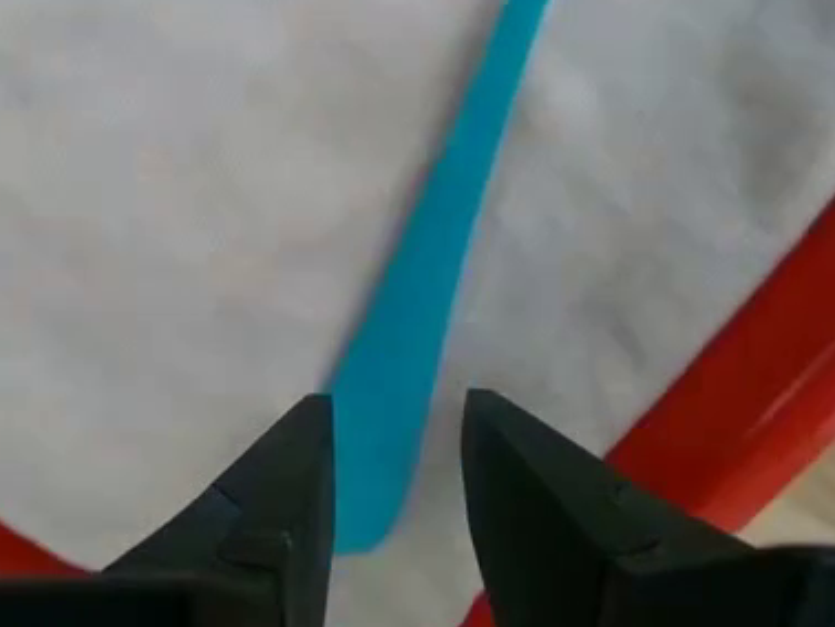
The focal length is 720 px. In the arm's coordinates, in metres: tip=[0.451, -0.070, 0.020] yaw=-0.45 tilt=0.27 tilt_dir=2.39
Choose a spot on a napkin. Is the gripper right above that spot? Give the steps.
Napkin: pixel (160, 230)
Spot straight below the gripper: (404, 404)
Offset right in the picture ≈ -0.038 m
Offset up in the picture ≈ 0.027 m
Picture right, in the arm's axes = (cos(yaw), sin(yaw)) = (cos(-0.45), sin(-0.45)) = (0.900, -0.435)
Picture up, in the arm's axes = (-sin(yaw), cos(yaw)) = (0.435, 0.900)
Move = offset right * picture right + offset up * picture up = -0.038 * (0.900, -0.435) + 0.027 * (0.435, 0.900) = (-0.022, 0.041) m
Target = tip + move = (0.451, -0.070) + (-0.022, 0.041) = (0.429, -0.029) m
Length of the move = sqrt((-0.022)^2 + 0.041^2) = 0.047 m
Lined up (within 0.02 m)? 0.047 >= 0.02, so no
